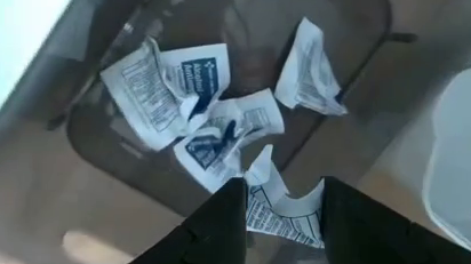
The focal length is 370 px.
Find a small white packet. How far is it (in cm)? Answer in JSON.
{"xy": [306, 87], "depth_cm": 20.0}
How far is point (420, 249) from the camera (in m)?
0.063
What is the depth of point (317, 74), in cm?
19.8
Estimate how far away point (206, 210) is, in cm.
8.2
